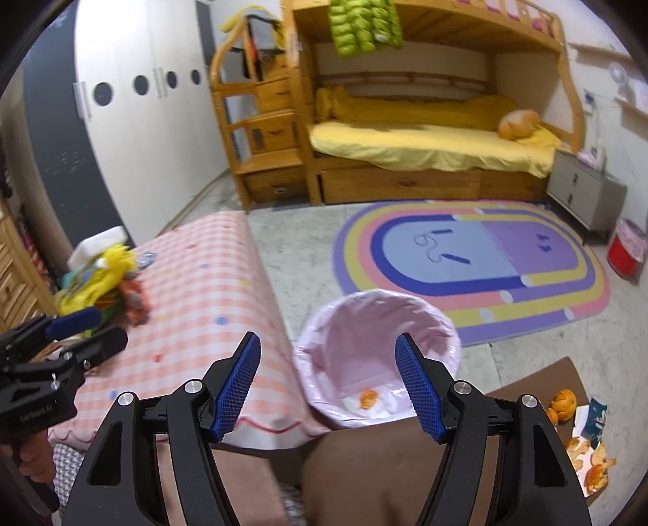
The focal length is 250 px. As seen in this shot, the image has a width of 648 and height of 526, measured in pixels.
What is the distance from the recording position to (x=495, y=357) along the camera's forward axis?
58.7 centimetres

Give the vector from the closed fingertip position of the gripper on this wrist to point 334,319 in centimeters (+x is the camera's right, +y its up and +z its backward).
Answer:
(1.2, -4.6, -33.3)

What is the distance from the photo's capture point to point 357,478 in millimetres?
225

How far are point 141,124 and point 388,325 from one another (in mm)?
1818

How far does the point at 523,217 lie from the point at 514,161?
0.34m

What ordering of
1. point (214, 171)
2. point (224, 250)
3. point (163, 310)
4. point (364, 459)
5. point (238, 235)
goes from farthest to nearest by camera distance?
point (214, 171) > point (238, 235) > point (224, 250) > point (163, 310) > point (364, 459)

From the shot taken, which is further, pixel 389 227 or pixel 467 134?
pixel 467 134

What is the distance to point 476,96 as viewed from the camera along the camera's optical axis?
181.1 centimetres

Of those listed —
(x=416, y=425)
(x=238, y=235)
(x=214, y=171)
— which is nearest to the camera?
(x=416, y=425)

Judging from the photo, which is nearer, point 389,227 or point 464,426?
point 464,426

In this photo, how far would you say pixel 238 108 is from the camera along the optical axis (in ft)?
7.14

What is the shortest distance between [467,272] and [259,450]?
0.92m

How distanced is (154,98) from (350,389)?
6.757 feet

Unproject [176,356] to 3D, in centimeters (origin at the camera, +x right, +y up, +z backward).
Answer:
(-17.4, -9.4, -23.9)

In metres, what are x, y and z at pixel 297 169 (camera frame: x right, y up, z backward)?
(-0.176, 0.618, -1.359)

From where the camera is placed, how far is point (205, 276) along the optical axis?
1.139 ft

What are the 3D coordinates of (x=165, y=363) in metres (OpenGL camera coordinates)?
(-0.187, -0.102, -0.232)

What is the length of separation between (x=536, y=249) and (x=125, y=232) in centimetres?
219.5

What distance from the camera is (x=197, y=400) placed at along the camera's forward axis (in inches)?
2.58

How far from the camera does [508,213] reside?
1.13m

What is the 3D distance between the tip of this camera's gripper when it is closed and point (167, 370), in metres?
0.22

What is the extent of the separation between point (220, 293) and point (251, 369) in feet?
0.81

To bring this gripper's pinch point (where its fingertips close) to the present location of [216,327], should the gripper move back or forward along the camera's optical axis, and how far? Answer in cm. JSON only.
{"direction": "forward", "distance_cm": 14.4}

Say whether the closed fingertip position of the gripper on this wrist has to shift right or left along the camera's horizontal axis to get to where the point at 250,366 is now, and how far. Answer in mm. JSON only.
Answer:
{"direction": "left", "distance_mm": 35}

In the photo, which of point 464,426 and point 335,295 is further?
point 335,295

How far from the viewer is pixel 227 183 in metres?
2.08

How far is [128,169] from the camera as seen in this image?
104.9cm
